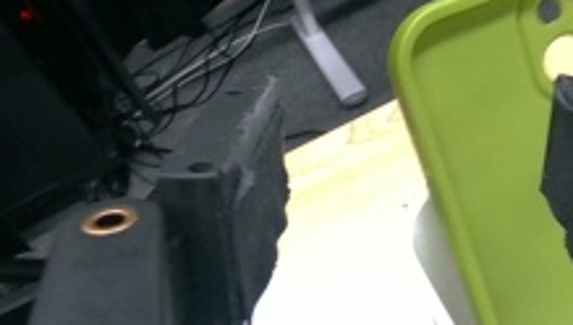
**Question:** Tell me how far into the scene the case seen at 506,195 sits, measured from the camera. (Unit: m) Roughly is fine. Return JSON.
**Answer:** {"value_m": 0.15}

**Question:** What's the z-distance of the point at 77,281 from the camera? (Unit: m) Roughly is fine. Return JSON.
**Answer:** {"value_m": 0.07}

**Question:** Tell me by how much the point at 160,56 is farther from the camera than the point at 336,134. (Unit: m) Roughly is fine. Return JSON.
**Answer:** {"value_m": 1.63}

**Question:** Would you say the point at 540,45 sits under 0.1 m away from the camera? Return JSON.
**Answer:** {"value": false}

